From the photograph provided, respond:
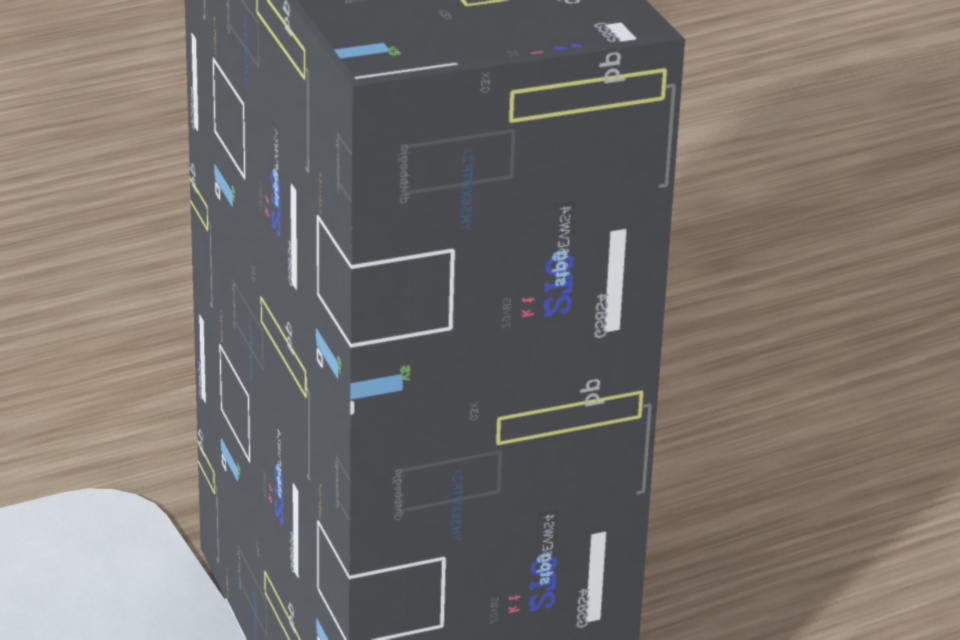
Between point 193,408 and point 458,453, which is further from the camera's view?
point 193,408

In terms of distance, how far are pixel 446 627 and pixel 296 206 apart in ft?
0.27

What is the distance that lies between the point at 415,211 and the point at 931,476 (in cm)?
21.8

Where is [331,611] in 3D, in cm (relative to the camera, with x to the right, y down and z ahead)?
(-2.6, 5.2, 48.3)

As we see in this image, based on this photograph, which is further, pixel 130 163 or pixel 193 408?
pixel 130 163

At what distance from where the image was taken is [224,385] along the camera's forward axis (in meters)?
0.53

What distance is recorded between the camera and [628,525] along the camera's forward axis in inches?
19.09

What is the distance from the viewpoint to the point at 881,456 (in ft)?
2.03

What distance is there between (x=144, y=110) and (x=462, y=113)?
34.0cm

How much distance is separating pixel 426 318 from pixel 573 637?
7.9 cm

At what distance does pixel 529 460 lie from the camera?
0.47 meters

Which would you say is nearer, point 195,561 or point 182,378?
point 195,561

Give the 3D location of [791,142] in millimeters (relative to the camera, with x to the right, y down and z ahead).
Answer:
(86, -49, 751)

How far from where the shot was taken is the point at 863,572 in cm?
58.2

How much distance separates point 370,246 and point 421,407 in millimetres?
34

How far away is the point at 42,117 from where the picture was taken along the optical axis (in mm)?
750

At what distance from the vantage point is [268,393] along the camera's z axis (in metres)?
0.50

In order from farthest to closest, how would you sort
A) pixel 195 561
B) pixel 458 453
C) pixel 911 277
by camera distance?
pixel 911 277 > pixel 195 561 > pixel 458 453

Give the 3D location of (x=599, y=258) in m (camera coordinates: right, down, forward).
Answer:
(0.020, -0.010, 0.452)

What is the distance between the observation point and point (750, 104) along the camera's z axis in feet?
2.52

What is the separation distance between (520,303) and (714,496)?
0.542ft

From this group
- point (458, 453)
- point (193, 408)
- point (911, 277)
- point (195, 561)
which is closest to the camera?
point (458, 453)

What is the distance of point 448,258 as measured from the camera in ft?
1.45
